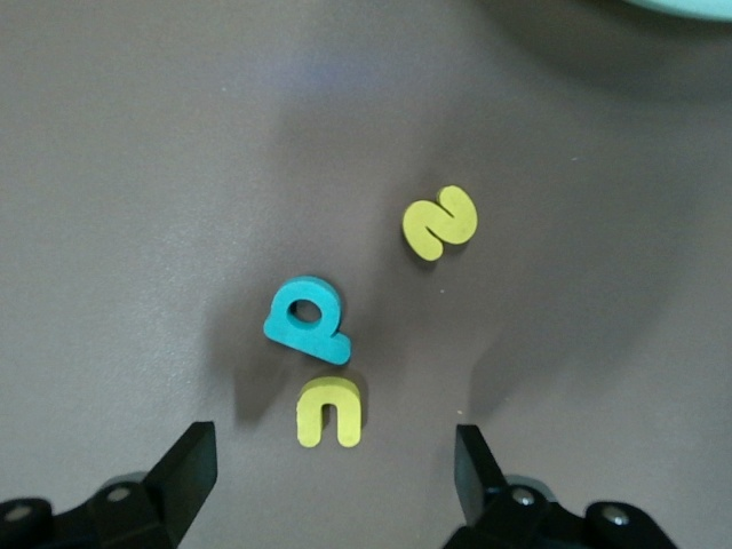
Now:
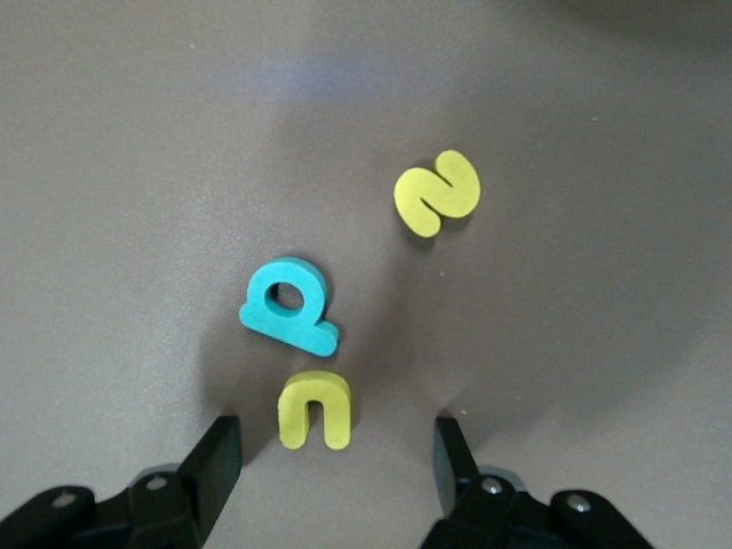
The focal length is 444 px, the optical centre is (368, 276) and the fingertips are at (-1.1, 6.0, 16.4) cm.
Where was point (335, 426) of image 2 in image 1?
[348, 426]
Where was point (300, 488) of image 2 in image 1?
[313, 483]
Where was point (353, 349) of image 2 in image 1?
[363, 356]
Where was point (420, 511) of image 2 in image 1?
[420, 502]
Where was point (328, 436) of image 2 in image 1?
[341, 435]
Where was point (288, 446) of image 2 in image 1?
[305, 445]
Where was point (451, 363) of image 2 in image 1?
[452, 369]
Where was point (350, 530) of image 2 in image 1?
[358, 519]
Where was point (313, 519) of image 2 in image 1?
[325, 510]
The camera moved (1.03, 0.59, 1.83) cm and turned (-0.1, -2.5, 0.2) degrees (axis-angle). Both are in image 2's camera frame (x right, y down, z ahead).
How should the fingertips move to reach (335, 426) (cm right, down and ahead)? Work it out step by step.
In image 1: (348, 426)
Lens distortion: small
Corrected for the turn = (348, 426) rotated by (0.1, 2.5, -0.2) degrees = (368, 425)
Parallax in x = 368 - 335 = 33 px
Pixels from centre = 368 - 368 = 0 px
Depth = (focal length * move right - pixels from centre * move ahead) / parallax = (444 * 1.03 - 0 * 1.83) / 33 = (457.32 - 0) / 33 = 457.32 / 33 = 13.9 cm
Right of the camera = (x - centre x) * depth / focal length = (335 - 368) * 13.9 / 444 = -1.0 cm
Down from the camera = (y - centre y) * depth / focal length = (426 - 276) * 13.9 / 444 = 4.7 cm
Offset = (right, down, depth) - fingertips = (-1.0, 4.7, 13.9) - (-1.1, 6.0, 16.4) = (0.1, -1.3, -2.5) cm
Between the fingers? maybe
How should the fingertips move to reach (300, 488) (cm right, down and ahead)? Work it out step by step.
In image 1: (313, 483)
Lens distortion: small
Corrected for the turn = (313, 483) rotated by (0.1, 2.5, -0.2) degrees = (333, 481)
Parallax in x = 333 - 300 = 33 px
Pixels from centre = 333 - 368 = -35 px
Depth = (focal length * move right - pixels from centre * move ahead) / parallax = (444 * 1.03 - (-35) * 1.83) / 33 = (457.32 - (-64.05)) / 33 = 521.37 / 33 = 15.8 cm
Right of the camera = (x - centre x) * depth / focal length = (300 - 368) * 15.8 / 444 = -2.4 cm
Down from the camera = (y - centre y) * depth / focal length = (488 - 276) * 15.8 / 444 = 7.5 cm
Offset = (right, down, depth) - fingertips = (-2.4, 7.5, 15.8) - (-1.1, 6.0, 16.4) = (-1.3, 1.5, -0.6) cm
Between the fingers? maybe
